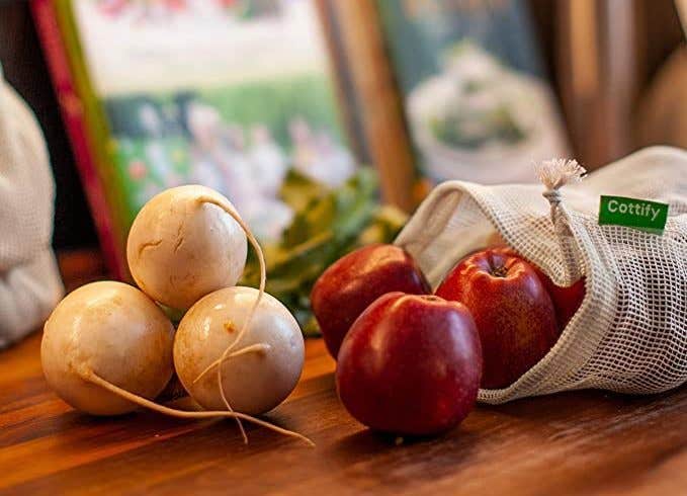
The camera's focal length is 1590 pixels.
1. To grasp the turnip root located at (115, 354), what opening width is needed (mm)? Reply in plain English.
The turnip root located at (115, 354) is roughly 70 mm across.
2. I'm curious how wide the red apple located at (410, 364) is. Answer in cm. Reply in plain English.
Measured across, the red apple located at (410, 364) comes to 7.6 cm.
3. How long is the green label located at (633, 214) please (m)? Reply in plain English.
Measured end to end, the green label located at (633, 214) is approximately 0.036 m.
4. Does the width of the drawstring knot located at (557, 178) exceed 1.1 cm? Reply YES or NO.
YES
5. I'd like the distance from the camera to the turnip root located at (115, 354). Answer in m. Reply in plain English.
Along the camera's viewing axis, the turnip root located at (115, 354) is 0.846 m out.
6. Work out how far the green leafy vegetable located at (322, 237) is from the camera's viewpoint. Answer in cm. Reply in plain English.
From the lens, the green leafy vegetable located at (322, 237) is about 113.7 cm away.
